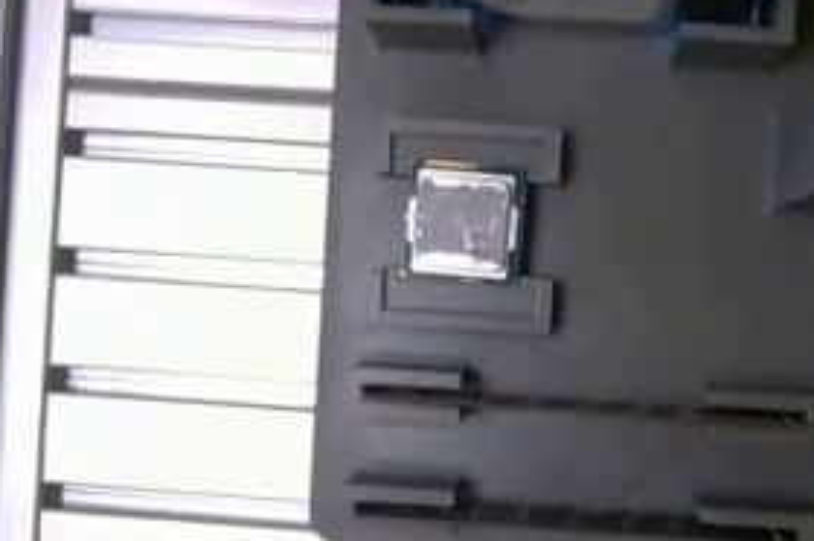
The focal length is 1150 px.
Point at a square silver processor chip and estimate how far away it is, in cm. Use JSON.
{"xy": [466, 207], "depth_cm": 35.7}
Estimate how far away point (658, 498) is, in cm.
36.8
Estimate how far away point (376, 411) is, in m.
0.364
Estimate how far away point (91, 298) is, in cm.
38.1
